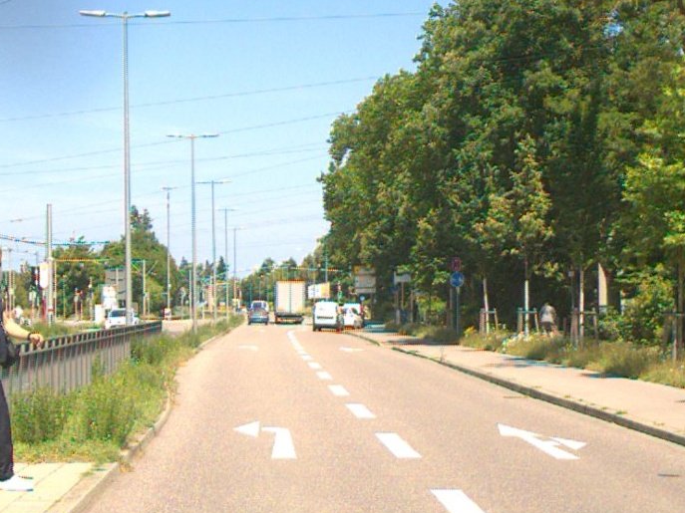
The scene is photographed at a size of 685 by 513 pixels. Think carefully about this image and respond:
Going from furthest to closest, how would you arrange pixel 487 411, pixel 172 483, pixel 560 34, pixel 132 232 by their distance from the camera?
pixel 560 34, pixel 132 232, pixel 487 411, pixel 172 483

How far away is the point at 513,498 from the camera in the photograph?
495 inches

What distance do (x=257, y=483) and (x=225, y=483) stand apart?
0.27 metres

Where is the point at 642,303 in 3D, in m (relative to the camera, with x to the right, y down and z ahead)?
(9.37, 1.40, 50.57)

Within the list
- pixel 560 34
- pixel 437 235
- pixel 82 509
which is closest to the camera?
pixel 82 509

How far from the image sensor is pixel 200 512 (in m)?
11.7

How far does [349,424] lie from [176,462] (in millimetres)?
5336

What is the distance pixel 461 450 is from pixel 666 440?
291 cm

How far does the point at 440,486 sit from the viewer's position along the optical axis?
13532 mm

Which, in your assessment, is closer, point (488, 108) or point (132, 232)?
point (132, 232)

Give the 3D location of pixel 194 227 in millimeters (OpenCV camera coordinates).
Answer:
(-6526, -1215, 71139)

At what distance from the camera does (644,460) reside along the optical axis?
16167mm

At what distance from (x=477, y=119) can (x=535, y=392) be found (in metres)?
32.8

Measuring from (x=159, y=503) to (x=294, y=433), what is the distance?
22.8 feet

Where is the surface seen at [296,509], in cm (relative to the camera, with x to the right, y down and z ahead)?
(-34, 180, 1191)

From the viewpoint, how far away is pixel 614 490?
525 inches

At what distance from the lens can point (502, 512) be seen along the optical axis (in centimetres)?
1187

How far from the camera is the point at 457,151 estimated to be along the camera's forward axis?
243 ft

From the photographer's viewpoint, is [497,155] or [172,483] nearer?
[172,483]

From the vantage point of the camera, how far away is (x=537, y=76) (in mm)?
59108

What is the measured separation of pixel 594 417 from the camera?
73.0 ft

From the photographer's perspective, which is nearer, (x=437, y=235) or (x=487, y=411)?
(x=487, y=411)

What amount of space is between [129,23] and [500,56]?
2293 centimetres
